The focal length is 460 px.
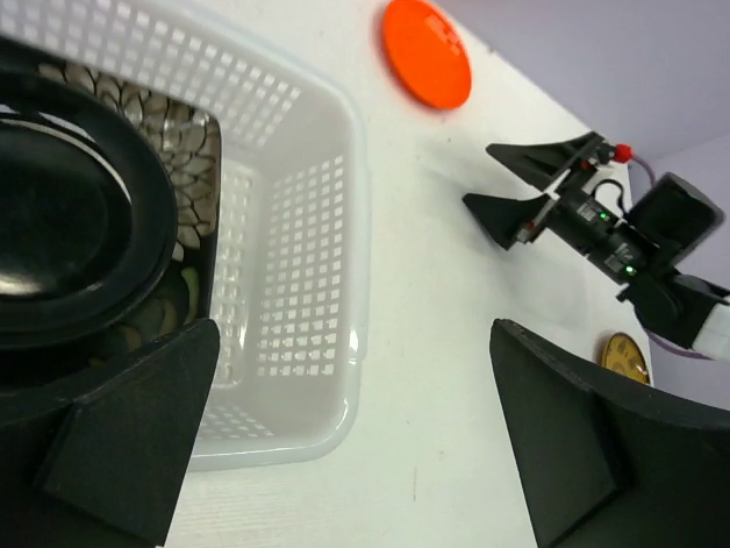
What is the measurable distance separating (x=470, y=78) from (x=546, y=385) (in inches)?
22.29

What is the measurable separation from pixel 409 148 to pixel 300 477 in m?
0.353

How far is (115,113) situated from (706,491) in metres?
0.300

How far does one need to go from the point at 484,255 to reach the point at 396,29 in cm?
28.6

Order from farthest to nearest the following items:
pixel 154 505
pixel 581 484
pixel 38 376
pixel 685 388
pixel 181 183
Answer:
pixel 685 388, pixel 181 183, pixel 38 376, pixel 154 505, pixel 581 484

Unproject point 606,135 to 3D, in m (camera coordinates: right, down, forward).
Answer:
(0.449, -0.257, 0.834)

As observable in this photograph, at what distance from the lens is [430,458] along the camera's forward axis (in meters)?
0.439

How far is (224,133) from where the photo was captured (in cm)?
34.9

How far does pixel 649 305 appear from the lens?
44.0 cm

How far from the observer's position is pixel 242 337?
0.350 meters

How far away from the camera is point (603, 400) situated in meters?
0.080

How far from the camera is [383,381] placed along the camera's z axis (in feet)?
1.391

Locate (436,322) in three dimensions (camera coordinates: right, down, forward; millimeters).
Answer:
(76, 52, 479)

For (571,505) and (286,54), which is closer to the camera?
(571,505)

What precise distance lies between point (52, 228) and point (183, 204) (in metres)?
0.074

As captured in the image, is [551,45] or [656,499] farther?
[551,45]

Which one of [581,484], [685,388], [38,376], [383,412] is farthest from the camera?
[685,388]

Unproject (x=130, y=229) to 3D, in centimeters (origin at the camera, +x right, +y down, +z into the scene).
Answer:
(-13.0, -2.5, 25.3)

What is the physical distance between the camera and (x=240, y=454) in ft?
0.769

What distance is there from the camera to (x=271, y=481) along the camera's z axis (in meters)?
0.344

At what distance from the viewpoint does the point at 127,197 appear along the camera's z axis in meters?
0.256
